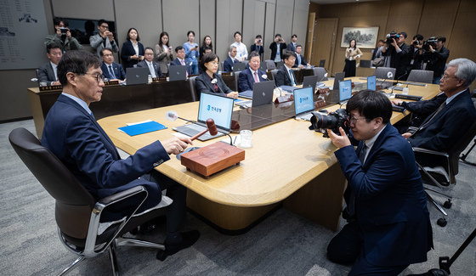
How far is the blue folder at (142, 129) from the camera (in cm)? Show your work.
Edge pixels: (118, 128), (167, 127)
True size ≈ 38.6 cm
Apparent size = sqrt((167 - 118)^2 + (128 - 127)^2) = 49 px
Focal length ≈ 270 px
Distance = focal length * true size / apparent size = 270 * 38.6 / 49 = 212.7 cm
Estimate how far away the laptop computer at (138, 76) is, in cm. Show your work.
Edge pixels: (125, 76), (148, 76)
True size ≈ 35.8 cm
Apparent size = 148 - 125 = 23 px
Distance = focal length * true size / apparent size = 270 * 35.8 / 23 = 420.3 cm
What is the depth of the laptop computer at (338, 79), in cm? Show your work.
Edge pixels: (340, 72), (337, 89)
True size ≈ 27.1 cm
Apparent size = sqrt((340 - 337)^2 + (89 - 72)^2) = 17 px
Distance = focal length * true size / apparent size = 270 * 27.1 / 17 = 430.4 cm
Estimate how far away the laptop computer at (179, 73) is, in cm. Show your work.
Edge pixels: (168, 74), (187, 74)
True size ≈ 32.6 cm
Apparent size = 187 - 168 = 19 px
Distance = focal length * true size / apparent size = 270 * 32.6 / 19 = 463.3 cm
